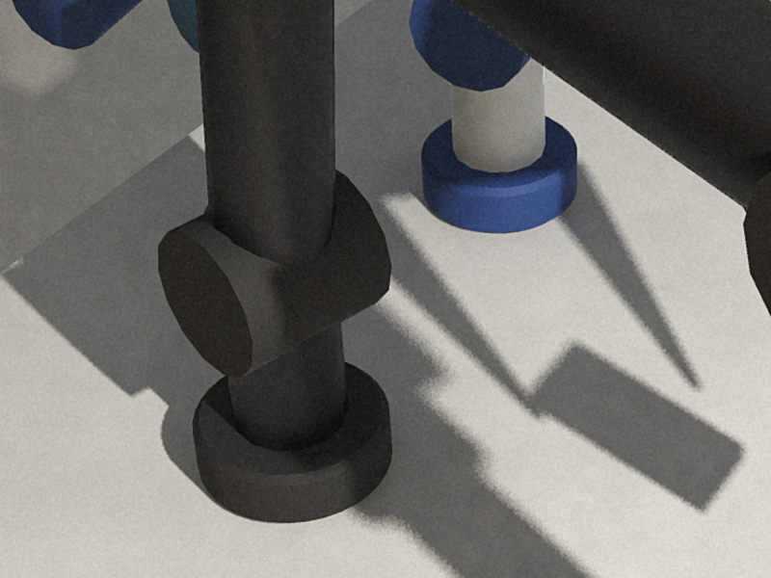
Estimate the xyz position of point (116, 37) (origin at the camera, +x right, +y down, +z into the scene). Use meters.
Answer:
(-0.437, -0.409, 3.324)

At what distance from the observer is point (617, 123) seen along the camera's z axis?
1.372 metres

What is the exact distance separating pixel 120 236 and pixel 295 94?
0.390 meters

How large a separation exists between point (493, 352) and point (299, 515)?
0.176m

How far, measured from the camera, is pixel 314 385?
41.79 inches

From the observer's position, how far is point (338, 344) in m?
1.068

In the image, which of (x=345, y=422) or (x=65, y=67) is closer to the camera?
(x=345, y=422)

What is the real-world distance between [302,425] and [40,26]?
0.418 metres

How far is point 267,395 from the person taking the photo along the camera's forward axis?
1.060 m

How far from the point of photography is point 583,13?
0.708 m

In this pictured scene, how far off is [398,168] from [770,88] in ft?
2.273

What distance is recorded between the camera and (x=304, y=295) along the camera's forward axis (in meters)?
1.012

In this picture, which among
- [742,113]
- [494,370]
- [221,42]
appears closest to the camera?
[742,113]

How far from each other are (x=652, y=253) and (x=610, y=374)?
0.117m

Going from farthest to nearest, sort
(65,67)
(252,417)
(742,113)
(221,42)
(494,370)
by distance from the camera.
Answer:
1. (65,67)
2. (494,370)
3. (252,417)
4. (221,42)
5. (742,113)

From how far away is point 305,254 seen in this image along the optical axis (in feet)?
3.301

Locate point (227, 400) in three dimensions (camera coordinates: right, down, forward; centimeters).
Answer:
(-8.6, 6.1, 111.7)

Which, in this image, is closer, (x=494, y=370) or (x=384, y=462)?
(x=384, y=462)

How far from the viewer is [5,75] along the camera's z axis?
324.9 cm

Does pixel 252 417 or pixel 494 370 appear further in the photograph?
pixel 494 370

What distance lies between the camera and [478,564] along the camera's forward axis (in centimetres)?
105.8

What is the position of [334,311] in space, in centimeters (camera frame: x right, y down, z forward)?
(-2.5, 1.1, 103.3)

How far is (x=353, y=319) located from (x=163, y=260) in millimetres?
207
